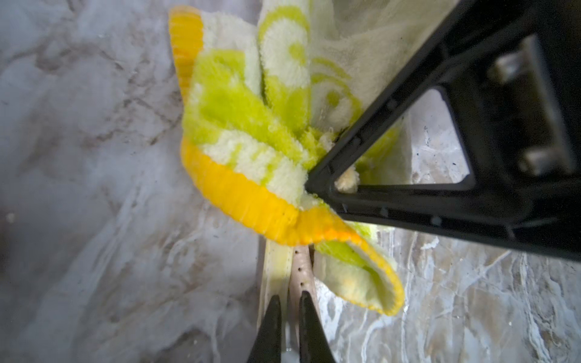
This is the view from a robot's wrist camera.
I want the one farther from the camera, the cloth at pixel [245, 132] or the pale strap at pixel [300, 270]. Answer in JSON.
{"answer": "pale strap"}
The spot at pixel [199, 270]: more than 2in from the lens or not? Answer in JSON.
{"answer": true}
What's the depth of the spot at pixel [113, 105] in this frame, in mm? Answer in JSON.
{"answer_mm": 86}
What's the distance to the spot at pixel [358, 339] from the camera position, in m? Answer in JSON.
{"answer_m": 0.107}
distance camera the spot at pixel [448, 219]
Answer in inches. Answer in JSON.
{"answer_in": 2.4}
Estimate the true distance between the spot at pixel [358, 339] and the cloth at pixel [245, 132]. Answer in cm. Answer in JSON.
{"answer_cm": 11.3}
